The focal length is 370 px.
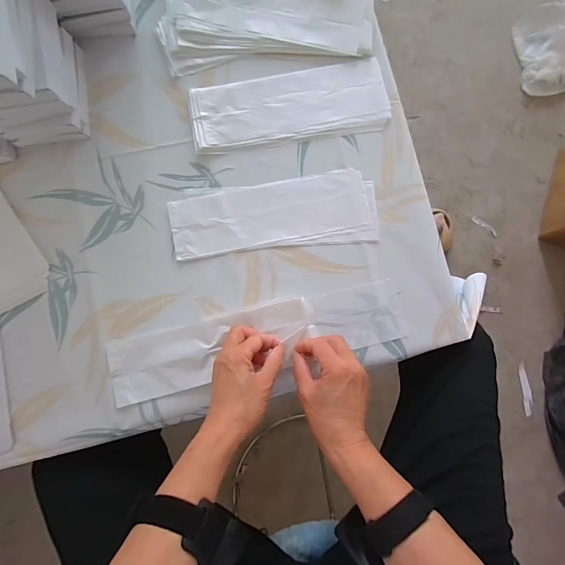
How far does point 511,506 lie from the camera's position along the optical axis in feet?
2.86

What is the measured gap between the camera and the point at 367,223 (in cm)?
46.3

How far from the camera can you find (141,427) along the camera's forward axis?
1.527 ft

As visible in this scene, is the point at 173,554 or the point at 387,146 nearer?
the point at 173,554

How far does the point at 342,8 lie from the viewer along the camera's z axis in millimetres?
455

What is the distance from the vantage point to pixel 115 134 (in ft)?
1.57

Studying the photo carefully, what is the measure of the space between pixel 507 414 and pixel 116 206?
0.95m

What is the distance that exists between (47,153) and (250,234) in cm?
27.6

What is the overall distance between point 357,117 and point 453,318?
29.0 cm

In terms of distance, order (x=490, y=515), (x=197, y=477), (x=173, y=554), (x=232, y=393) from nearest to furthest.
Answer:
(x=173, y=554), (x=197, y=477), (x=232, y=393), (x=490, y=515)

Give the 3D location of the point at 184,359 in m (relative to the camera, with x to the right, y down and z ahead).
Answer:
(-0.113, 0.089, 0.455)

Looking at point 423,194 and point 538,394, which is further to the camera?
point 538,394

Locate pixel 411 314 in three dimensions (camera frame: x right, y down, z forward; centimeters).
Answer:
(16.6, 3.9, 45.8)

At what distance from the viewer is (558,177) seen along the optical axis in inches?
33.11

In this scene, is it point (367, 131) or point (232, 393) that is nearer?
point (232, 393)

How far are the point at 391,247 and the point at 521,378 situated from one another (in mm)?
660

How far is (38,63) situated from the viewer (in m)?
0.38

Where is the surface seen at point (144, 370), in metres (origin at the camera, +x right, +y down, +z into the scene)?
(-0.162, 0.102, 0.462)

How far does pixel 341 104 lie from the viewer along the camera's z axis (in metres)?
0.46

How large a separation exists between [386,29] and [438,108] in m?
0.26

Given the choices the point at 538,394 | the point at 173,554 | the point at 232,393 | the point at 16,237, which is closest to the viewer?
the point at 173,554

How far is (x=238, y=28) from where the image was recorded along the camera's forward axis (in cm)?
46.8

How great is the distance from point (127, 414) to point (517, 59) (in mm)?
1165
